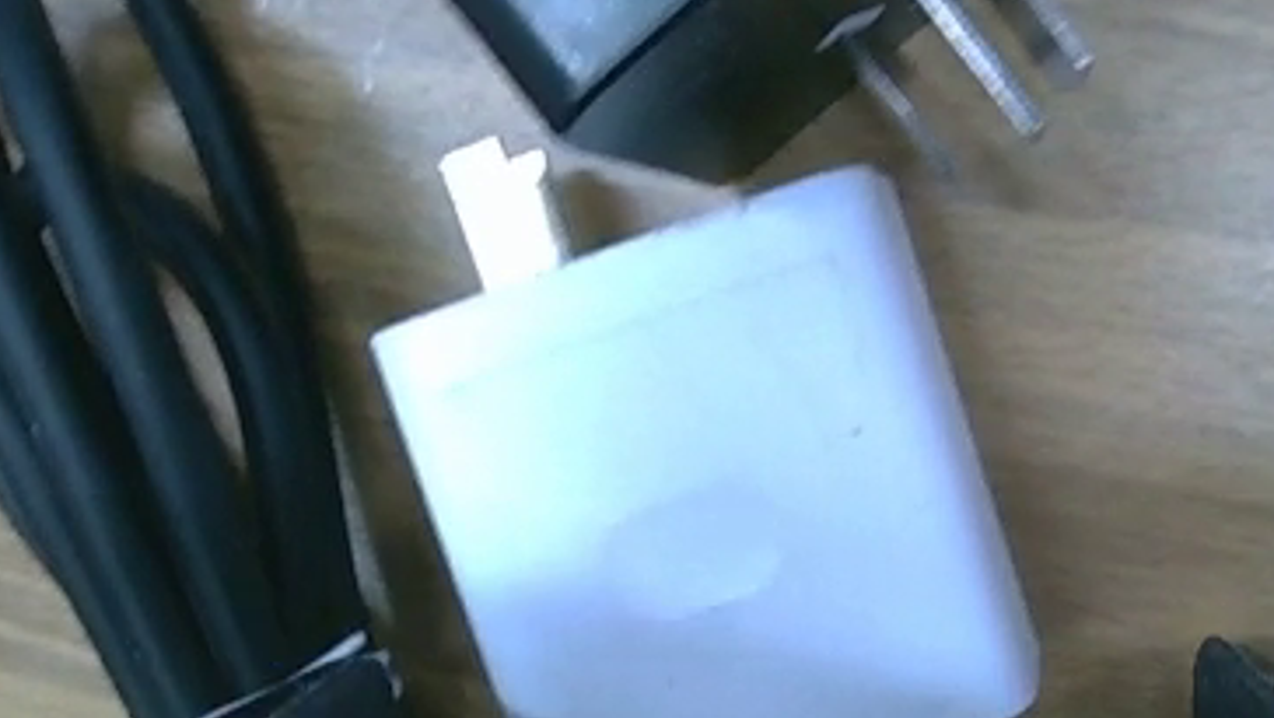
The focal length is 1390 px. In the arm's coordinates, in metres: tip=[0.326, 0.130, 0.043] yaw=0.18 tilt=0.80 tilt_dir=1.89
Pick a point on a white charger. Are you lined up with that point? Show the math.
White charger: pixel (694, 450)
Spot straight below the gripper: (787, 682)
Gap right in the image ~ -0.006 m
Gap up in the image ~ 0.025 m
Image right, in the arm's axes = (cos(yaw), sin(yaw)) = (cos(0.18), sin(0.18)) = (0.984, 0.179)
Image up, in the arm's axes = (-sin(yaw), cos(yaw)) = (-0.179, 0.984)
Move = gap right * image right + gap up * image up = -0.006 * (0.984, 0.179) + 0.025 * (-0.179, 0.984) = (-0.010, 0.024) m
New position = tip + move = (0.326, 0.130) + (-0.010, 0.024) = (0.316, 0.154) m
Distance to move = sqrt((-0.010)**2 + 0.024**2) = 0.026 m
Lined up (within 0.02 m)? 0.026 >= 0.02, so no
